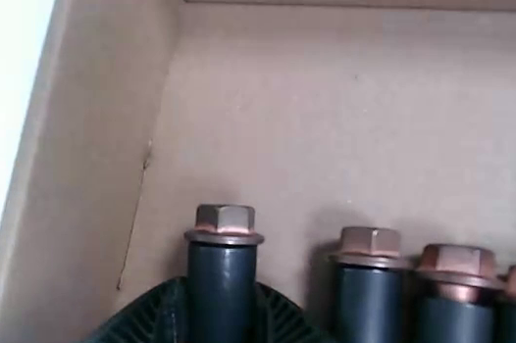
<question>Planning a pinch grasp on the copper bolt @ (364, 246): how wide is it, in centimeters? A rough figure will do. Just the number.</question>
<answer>1</answer>
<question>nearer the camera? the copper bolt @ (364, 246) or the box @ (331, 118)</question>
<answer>copper bolt</answer>
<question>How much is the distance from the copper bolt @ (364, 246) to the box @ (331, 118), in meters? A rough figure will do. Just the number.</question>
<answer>0.05</answer>
